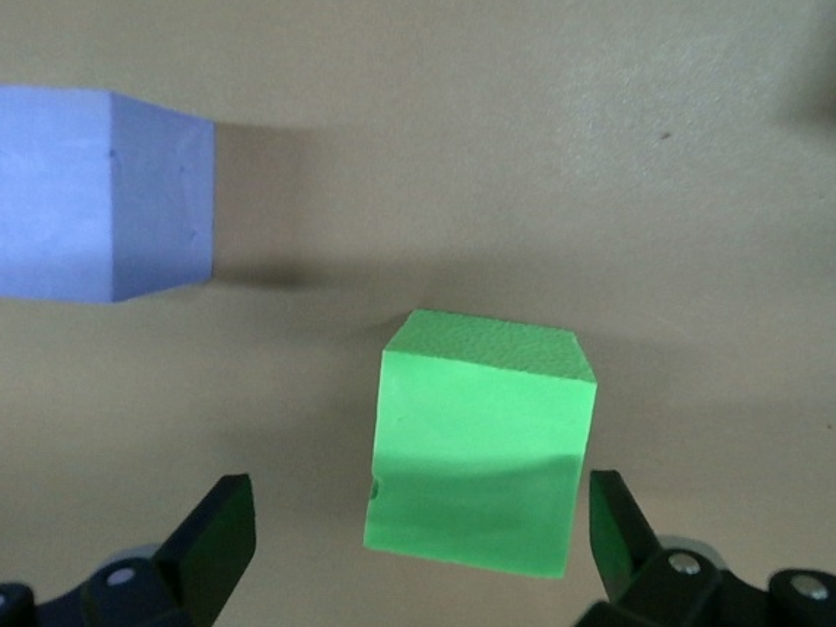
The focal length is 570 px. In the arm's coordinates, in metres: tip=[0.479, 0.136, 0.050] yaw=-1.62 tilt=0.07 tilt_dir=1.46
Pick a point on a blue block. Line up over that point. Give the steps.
Blue block: at (100, 177)
Where the gripper would land: (422, 483)
Gap right in the picture ≈ -0.088 m
Gap up in the picture ≈ 0.089 m
Picture right, in the arm's axes = (cos(yaw), sin(yaw)) = (cos(-1.62), sin(-1.62)) = (-0.049, -0.999)
Picture up, in the arm's axes = (-sin(yaw), cos(yaw)) = (0.999, -0.049)
Move = gap right × picture right + gap up × picture up = -0.088 × (-0.049, -0.999) + 0.089 × (0.999, -0.049) = (0.093, 0.084) m
New position = tip + move = (0.479, 0.136) + (0.093, 0.084) = (0.572, 0.220) m
Distance to move = √(0.093² + 0.084²) = 0.125 m
Already lined up (within 0.02 m)? 0.125 ≥ 0.02, so no
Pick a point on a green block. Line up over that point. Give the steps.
Green block: at (483, 398)
Where the gripper would land: (422, 483)
Gap right in the picture ≈ 0.019 m
Gap up in the picture ≈ 0.031 m
Picture right, in the arm's axes = (cos(yaw), sin(yaw)) = (cos(-1.62), sin(-1.62)) = (-0.049, -0.999)
Picture up, in the arm's axes = (-sin(yaw), cos(yaw)) = (0.999, -0.049)
Move = gap right × picture right + gap up × picture up = 0.019 × (-0.049, -0.999) + 0.031 × (0.999, -0.049) = (0.030, -0.020) m
New position = tip + move = (0.479, 0.136) + (0.030, -0.020) = (0.509, 0.116) m
Distance to move = √(0.030² + (-0.020)²) = 0.036 m
Already lined up (within 0.02 m)? 0.036 ≥ 0.02, so no
